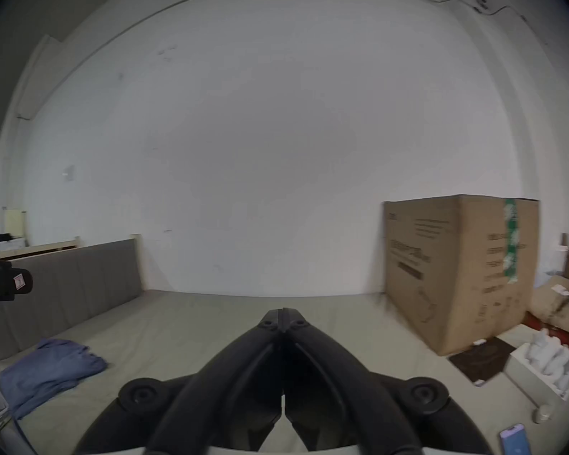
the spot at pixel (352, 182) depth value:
101.3 cm.
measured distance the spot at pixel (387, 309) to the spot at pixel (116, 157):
200.1 cm.
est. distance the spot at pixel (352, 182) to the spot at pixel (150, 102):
148.1 cm.
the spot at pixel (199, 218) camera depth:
110.4 cm.
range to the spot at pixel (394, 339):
58.4 cm.
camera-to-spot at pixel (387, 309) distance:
81.4 cm.
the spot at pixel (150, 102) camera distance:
108.1 cm.
